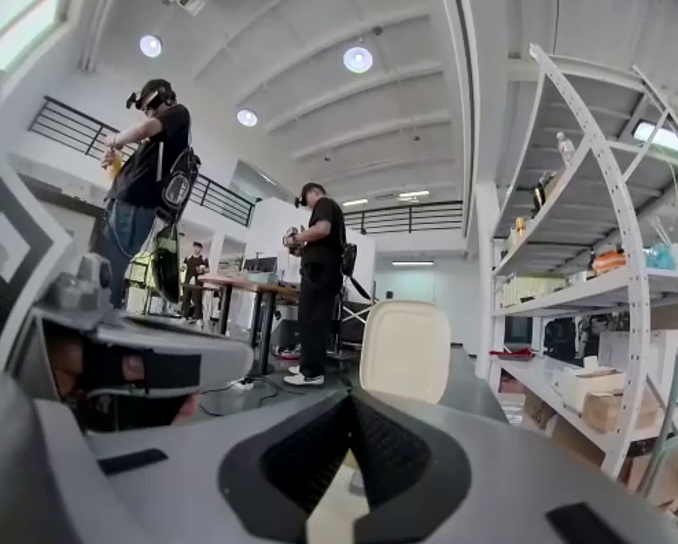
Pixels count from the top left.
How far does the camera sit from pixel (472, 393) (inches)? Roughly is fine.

The depth is 54 inches.

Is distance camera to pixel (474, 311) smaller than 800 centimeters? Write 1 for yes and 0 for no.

1

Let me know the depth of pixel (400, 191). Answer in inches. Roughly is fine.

Approximately 252 inches.

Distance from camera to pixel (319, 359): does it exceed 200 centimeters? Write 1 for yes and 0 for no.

0

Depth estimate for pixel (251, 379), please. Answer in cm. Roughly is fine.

It's roughly 130 centimeters from the lens.

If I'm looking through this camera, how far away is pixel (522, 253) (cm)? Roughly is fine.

About 115 centimeters.

